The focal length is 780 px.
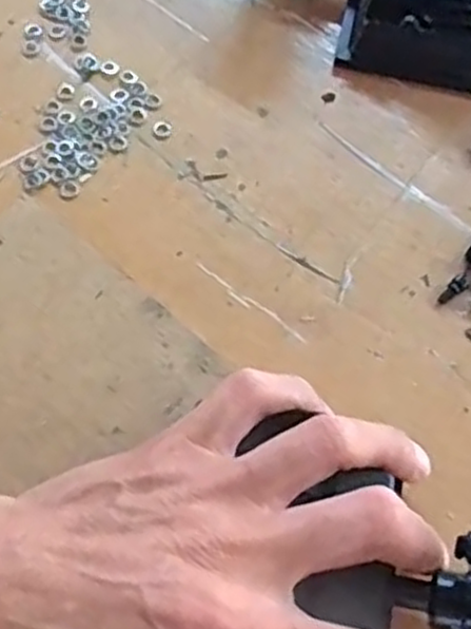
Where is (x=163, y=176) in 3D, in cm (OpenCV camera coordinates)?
(-3.1, -5.9, 33.5)

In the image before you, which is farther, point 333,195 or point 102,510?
point 333,195

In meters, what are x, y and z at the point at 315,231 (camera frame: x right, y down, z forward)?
(0.033, -0.035, 0.327)

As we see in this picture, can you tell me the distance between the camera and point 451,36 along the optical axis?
0.359 metres

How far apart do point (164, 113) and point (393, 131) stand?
104 millimetres

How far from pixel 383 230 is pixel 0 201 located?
0.161 meters

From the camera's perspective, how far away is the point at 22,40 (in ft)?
1.203

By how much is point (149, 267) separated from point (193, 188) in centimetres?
4.3

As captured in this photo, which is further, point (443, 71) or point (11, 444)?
point (443, 71)

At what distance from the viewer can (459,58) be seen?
363 mm

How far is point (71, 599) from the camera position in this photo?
0.672 ft

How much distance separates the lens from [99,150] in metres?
0.340

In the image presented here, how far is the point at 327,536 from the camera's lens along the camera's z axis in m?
0.216

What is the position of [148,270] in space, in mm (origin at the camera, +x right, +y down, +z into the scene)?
(-35, -18, 314)

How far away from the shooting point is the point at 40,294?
305mm

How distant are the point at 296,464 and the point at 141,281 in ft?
0.370

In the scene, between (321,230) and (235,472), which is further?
(321,230)

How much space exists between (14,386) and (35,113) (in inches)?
5.19

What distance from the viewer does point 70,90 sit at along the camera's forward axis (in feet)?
1.160

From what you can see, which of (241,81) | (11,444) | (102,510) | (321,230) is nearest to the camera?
(102,510)

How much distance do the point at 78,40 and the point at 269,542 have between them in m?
0.260

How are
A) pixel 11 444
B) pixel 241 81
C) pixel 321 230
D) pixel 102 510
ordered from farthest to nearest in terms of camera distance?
pixel 241 81 > pixel 321 230 > pixel 11 444 > pixel 102 510

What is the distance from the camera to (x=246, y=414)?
0.250m
